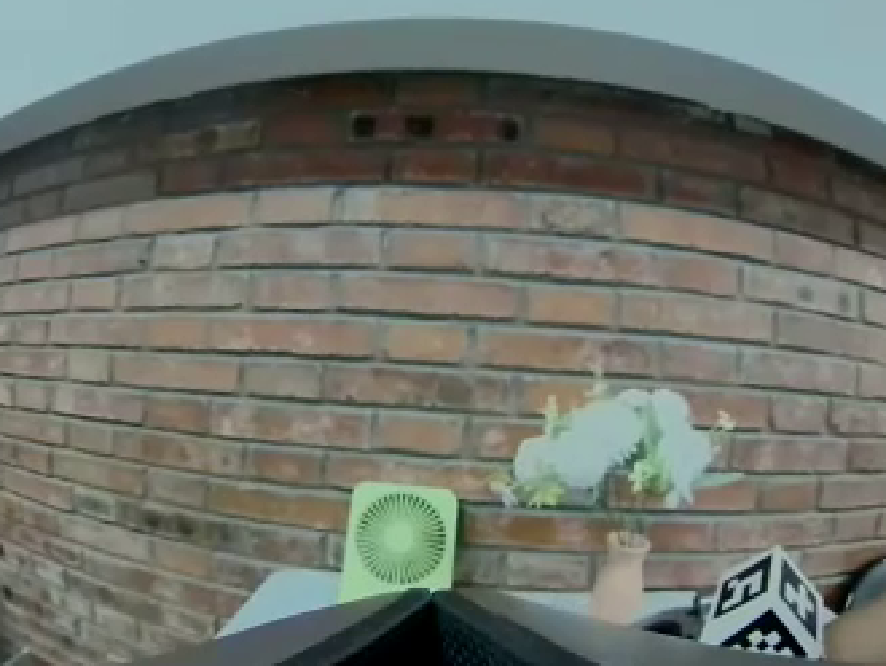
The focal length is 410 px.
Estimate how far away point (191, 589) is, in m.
0.562
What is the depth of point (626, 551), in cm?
39.1
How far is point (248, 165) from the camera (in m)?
0.509
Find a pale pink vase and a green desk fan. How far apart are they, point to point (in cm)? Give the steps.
Pale pink vase: pixel (616, 597), depth: about 39.2 cm
Green desk fan: pixel (401, 535), depth: about 47.7 cm
Offset in the image plane: about 24.1 cm
Depth offset = 47.7 - 39.2 = 8.5 cm
Total distance = sqrt(offset in the image plane^2 + depth offset^2) = sqrt(24.1^2 + 8.5^2) = 25.6 cm
